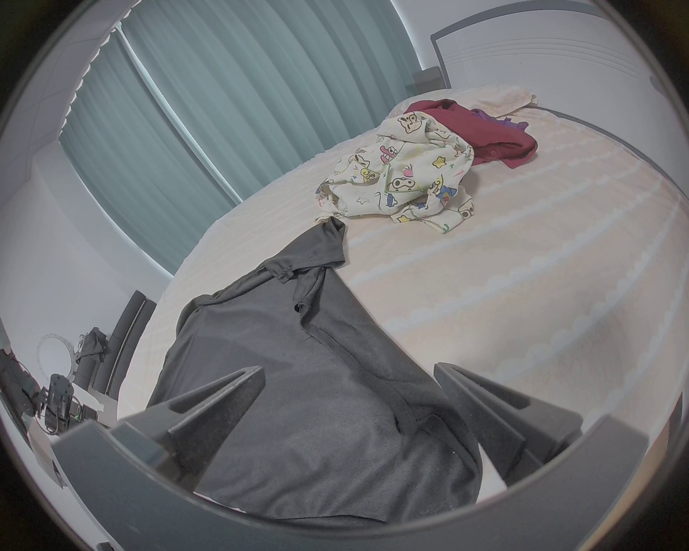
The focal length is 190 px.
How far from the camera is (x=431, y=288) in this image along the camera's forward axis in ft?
0.620

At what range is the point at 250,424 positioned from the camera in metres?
0.167

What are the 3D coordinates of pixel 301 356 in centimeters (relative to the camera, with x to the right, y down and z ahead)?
(-4.9, 9.3, 20.2)

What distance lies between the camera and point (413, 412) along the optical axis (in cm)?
11.8

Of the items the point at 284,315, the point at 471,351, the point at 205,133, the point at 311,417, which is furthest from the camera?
the point at 205,133

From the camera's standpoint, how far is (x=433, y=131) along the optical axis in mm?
257

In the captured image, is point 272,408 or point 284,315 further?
point 284,315

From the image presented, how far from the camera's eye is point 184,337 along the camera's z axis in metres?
0.349

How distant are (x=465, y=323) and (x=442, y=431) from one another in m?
0.095

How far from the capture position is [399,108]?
77.1cm

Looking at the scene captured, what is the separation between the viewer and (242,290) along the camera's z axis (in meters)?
0.350

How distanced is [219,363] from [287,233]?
31.5 cm

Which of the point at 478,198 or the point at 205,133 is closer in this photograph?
the point at 478,198

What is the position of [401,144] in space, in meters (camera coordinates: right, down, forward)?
(0.107, -0.243, 0.293)

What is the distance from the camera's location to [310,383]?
17.7 centimetres

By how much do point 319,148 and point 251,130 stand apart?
0.552m

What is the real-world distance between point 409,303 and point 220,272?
0.545 meters

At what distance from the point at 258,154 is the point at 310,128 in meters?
0.459

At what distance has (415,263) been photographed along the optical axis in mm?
218

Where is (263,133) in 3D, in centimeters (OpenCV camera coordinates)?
(-59.8, -106.7, 111.4)

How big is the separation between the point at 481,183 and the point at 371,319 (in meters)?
0.297

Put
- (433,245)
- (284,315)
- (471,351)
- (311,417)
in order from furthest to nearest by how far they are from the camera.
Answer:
(284,315)
(433,245)
(311,417)
(471,351)

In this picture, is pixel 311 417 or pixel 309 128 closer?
pixel 311 417
